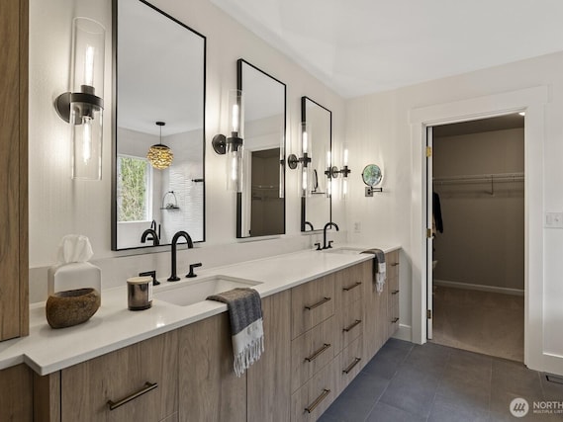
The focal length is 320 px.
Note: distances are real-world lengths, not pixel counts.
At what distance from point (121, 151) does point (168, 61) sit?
0.57 m

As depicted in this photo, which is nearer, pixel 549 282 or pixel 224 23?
pixel 224 23

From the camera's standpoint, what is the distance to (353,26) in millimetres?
2128

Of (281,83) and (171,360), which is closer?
(171,360)

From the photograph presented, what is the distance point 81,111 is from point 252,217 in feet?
4.02

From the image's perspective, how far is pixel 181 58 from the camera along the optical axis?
1733mm

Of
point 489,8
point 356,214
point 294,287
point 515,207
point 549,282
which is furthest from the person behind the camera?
point 515,207

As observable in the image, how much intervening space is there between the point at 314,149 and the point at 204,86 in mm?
1273

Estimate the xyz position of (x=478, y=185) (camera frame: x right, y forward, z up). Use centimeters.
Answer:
(301, 478, 39)

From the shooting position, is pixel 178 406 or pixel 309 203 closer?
pixel 178 406

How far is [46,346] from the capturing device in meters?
0.83

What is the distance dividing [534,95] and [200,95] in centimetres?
259

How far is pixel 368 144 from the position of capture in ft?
10.9

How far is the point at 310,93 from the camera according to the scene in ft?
9.42

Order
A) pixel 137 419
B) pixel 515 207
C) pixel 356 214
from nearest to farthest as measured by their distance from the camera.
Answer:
pixel 137 419, pixel 356 214, pixel 515 207

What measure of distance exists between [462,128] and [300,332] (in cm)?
431

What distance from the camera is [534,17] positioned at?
202 cm

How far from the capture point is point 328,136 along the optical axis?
10.3ft

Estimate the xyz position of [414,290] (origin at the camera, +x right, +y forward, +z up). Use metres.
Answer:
(1.28, 3.02, -0.76)

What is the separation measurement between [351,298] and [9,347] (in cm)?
176

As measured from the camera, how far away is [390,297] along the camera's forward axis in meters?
2.83

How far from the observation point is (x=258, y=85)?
7.43 feet

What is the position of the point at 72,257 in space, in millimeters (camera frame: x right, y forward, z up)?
(-753, 1146, -168)
